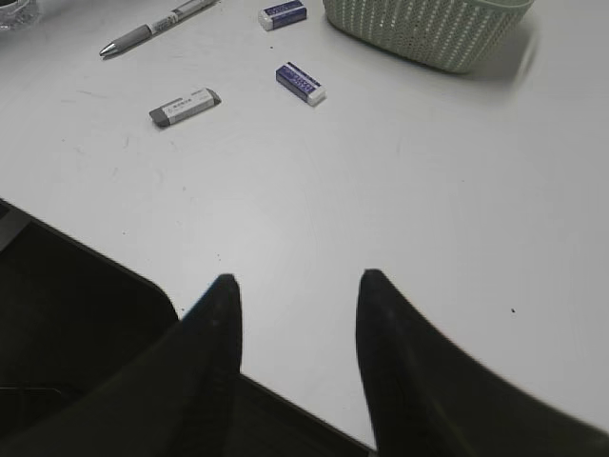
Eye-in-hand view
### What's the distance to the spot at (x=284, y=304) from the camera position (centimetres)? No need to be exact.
34 centimetres

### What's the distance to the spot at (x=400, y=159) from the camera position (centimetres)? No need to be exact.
41 centimetres

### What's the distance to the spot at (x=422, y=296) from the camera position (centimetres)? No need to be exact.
35 centimetres

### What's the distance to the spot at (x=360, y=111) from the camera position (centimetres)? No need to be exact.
44 centimetres

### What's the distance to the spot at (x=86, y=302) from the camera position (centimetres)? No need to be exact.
112 centimetres

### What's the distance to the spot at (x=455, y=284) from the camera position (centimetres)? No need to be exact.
36 centimetres

